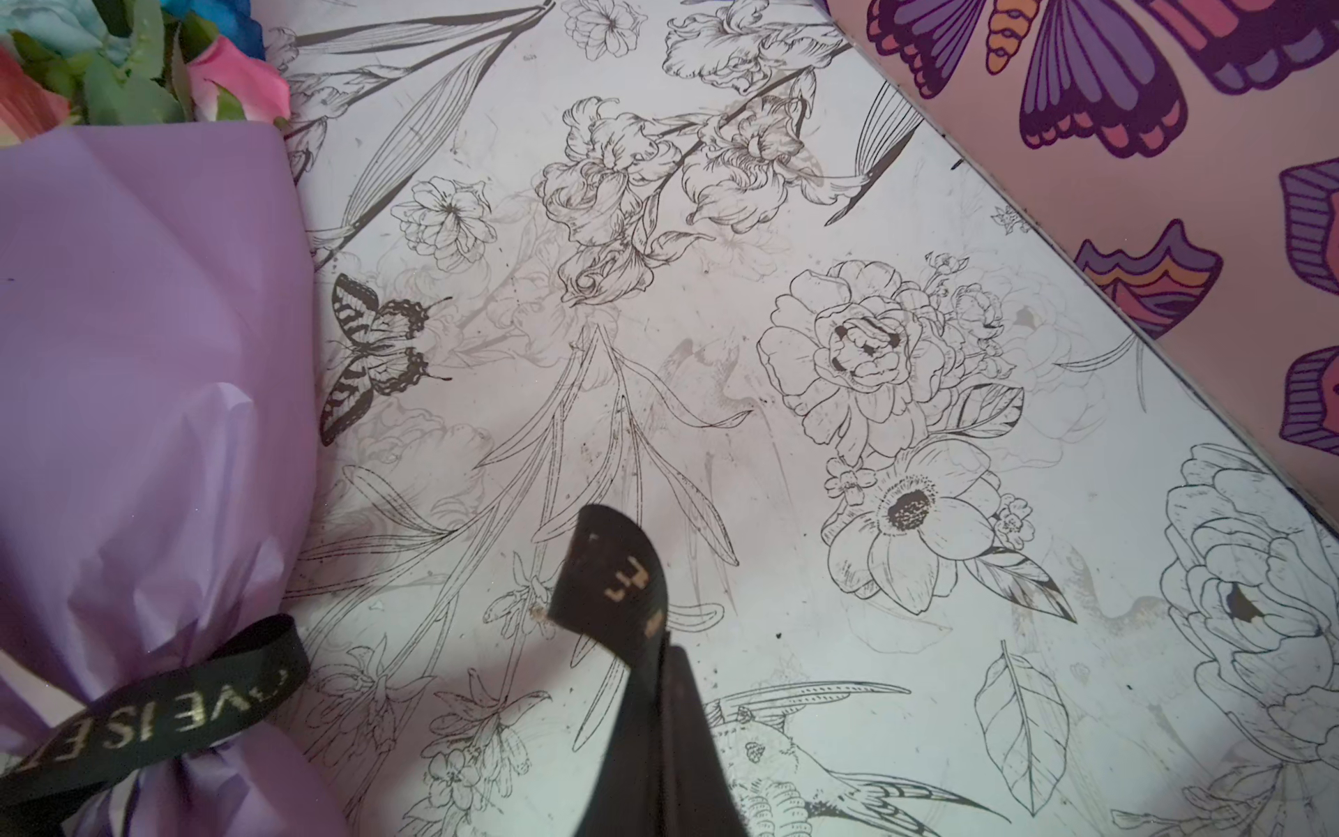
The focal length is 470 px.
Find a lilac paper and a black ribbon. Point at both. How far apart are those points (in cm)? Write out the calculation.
Lilac paper: at (155, 263), depth ≈ 19.3 cm
Black ribbon: at (174, 713), depth ≈ 14.3 cm
Offset across the image ≈ 15.4 cm
Depth offset = 19.3 − 14.3 = 5.0 cm
Straight-line distance = √(offset across the image² + depth offset²) = √(15.4² + 5.0²) = 16.2 cm
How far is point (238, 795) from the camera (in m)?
0.15
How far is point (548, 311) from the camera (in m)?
0.26
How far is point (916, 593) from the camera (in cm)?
21.7
